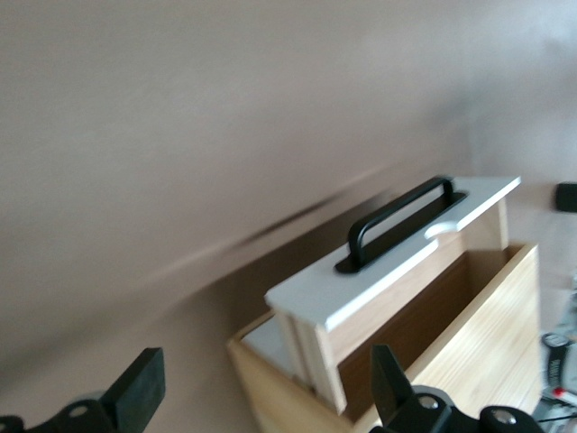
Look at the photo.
[request] the handle at [357, 259] less than 9 in from the end effector fingertips
Return a boolean.
[reply] true
